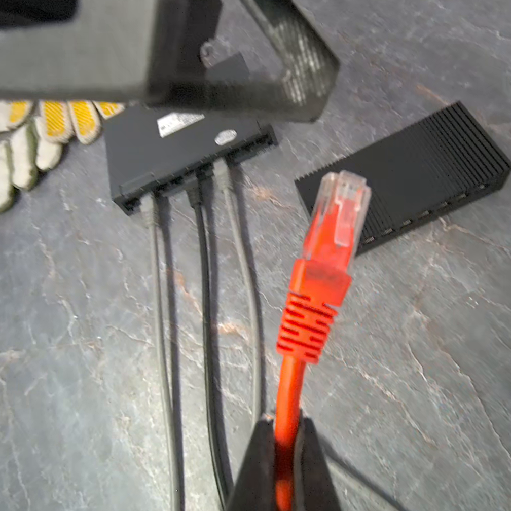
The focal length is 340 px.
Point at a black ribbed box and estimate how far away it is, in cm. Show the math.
Location: (434, 166)
Endpoints: (385, 138), (426, 222)
Apparent size = sqrt((426 - 385)**2 + (222 - 138)**2) = 93 px
Physical size ~ 6.9 cm
Depth = focal length * physical size / apparent size = 340 * 6.9 / 93 = 25.2 cm
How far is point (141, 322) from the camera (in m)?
0.284
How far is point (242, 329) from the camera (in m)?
0.261
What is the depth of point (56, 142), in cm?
38.2
